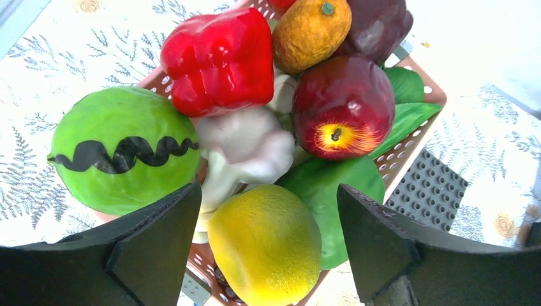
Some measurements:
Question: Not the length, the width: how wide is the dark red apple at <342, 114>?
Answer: About 72 mm across.

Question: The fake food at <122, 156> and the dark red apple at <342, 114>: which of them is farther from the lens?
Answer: The dark red apple sits farther back.

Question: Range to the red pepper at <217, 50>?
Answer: Maybe 143 mm.

